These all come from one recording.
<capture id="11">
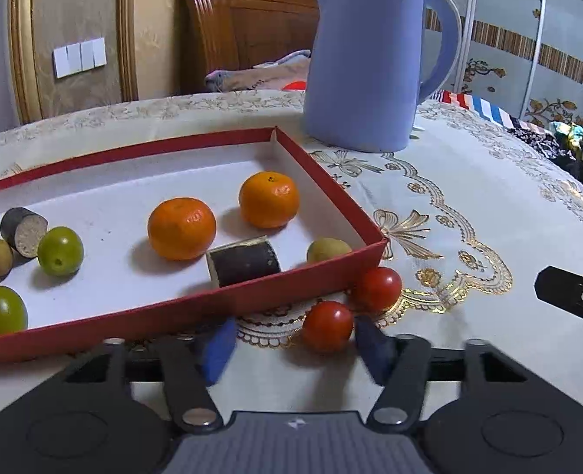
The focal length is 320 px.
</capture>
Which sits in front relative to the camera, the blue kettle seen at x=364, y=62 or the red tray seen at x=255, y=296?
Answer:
red tray
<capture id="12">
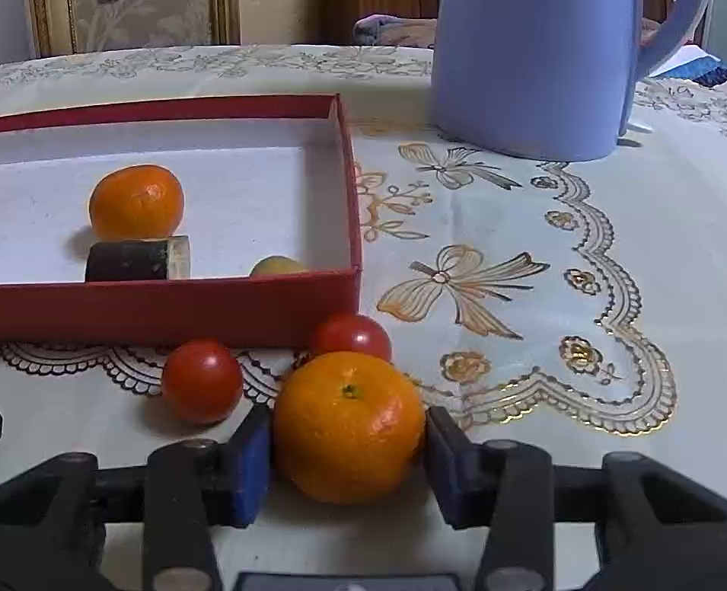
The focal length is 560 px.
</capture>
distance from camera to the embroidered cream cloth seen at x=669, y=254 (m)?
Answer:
0.270
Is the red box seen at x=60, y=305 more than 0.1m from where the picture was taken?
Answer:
yes
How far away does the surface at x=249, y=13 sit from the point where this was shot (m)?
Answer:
1.100
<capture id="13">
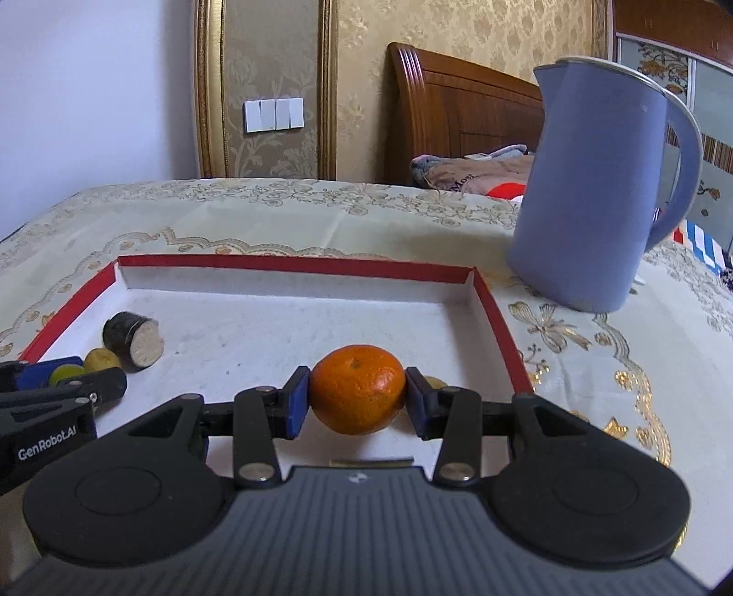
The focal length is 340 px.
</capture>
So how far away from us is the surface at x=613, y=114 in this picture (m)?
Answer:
0.198
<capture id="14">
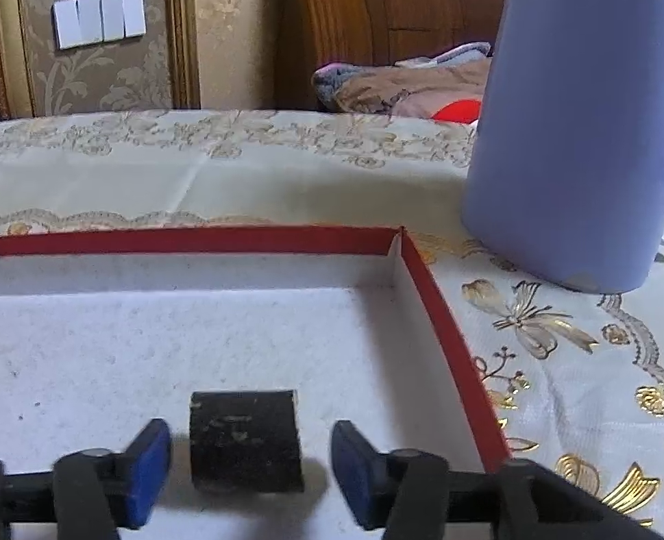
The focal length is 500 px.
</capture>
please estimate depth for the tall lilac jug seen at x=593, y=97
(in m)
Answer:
0.249
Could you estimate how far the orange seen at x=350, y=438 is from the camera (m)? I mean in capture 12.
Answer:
0.125
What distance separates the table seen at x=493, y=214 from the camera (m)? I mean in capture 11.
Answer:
0.288
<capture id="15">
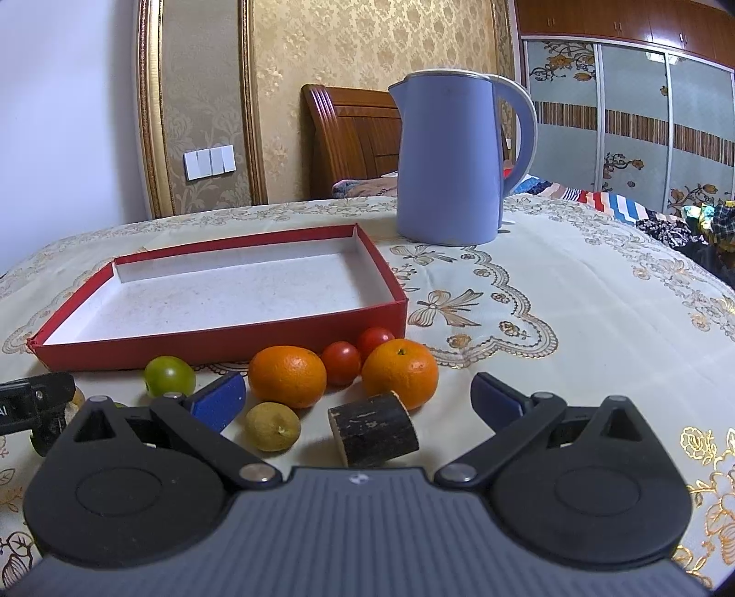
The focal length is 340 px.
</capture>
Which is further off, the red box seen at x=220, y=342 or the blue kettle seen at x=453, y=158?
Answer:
blue kettle
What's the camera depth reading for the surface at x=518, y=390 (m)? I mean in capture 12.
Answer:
0.191
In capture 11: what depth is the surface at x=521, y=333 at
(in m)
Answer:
0.170
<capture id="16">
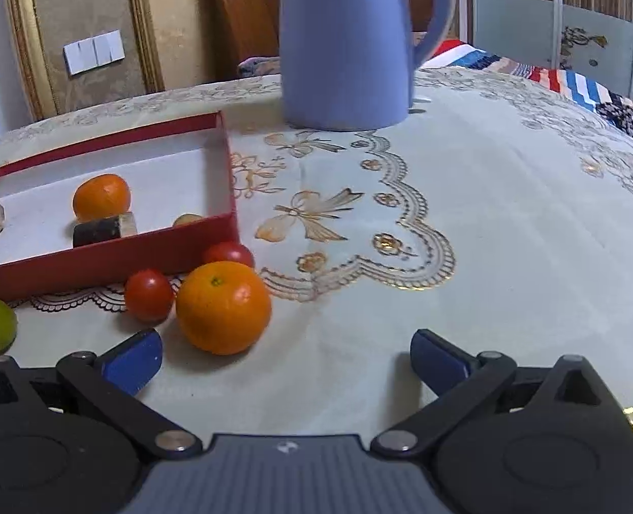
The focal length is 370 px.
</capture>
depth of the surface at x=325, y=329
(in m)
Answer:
0.176
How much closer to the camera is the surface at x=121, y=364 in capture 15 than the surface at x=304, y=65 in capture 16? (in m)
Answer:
0.146
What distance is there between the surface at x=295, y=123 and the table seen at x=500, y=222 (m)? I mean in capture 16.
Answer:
0.252
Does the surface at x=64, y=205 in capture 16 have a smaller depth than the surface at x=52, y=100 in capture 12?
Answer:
yes
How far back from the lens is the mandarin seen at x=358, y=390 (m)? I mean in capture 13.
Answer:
0.121
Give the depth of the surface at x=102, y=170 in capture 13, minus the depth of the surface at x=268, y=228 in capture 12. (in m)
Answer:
0.440
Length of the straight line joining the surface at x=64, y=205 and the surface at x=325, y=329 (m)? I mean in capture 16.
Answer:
0.265
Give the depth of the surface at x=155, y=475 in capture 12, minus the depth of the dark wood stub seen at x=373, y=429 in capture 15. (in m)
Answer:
-0.061
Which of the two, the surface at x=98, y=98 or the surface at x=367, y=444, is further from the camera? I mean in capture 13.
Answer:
surface at x=98, y=98
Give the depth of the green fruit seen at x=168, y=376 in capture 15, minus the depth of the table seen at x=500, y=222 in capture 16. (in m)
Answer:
-0.058
